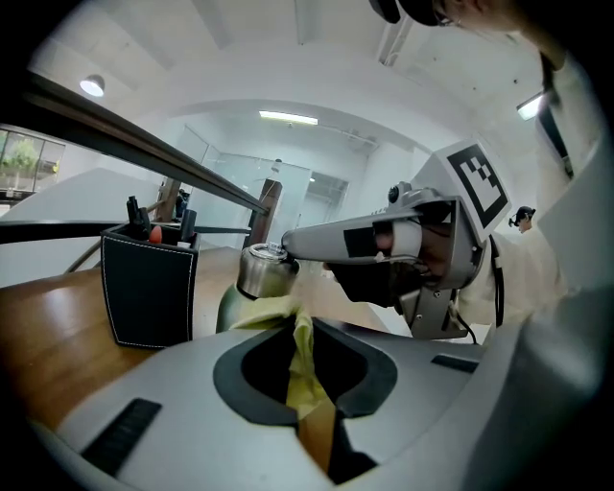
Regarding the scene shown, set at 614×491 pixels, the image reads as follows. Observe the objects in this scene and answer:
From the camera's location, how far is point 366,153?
9.928 ft

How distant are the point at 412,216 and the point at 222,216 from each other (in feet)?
13.201

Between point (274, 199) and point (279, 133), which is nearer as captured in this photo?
point (274, 199)

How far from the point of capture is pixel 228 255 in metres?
0.534

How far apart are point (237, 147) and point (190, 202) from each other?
6.117ft

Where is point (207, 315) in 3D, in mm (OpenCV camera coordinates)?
(-156, 113, 193)

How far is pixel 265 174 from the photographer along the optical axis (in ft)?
10.594

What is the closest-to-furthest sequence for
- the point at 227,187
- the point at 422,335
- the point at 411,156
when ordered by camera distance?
the point at 422,335
the point at 227,187
the point at 411,156

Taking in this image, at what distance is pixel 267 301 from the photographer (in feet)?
0.369

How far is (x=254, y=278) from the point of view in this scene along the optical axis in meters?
0.103

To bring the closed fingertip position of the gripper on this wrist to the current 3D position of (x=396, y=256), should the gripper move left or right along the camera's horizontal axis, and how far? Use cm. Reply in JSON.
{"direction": "right", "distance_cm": 5.5}

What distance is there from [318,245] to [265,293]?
54mm

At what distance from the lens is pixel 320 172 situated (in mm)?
3143

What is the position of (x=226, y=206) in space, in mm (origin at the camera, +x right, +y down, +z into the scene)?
(-1984, -988, 3343)

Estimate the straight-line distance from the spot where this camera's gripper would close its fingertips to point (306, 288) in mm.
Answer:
369

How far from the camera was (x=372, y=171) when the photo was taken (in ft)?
8.382

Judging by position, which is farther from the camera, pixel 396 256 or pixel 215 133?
pixel 215 133

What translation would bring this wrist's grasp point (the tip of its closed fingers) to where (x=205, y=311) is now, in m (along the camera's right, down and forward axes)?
(-0.174, 0.056, 0.092)

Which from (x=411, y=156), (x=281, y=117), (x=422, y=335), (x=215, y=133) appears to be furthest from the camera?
(x=215, y=133)

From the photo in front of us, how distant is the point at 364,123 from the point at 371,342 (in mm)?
1864

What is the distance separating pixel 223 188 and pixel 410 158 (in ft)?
6.036

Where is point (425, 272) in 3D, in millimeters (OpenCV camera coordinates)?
(102, 23, 102)

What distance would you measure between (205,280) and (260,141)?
3.968 meters

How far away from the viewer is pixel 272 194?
1305 millimetres

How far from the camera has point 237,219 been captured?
3.372 meters

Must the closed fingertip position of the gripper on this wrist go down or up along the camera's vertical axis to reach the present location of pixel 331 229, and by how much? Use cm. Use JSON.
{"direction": "up", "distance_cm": 6.5}

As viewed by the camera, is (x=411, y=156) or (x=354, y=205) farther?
(x=354, y=205)
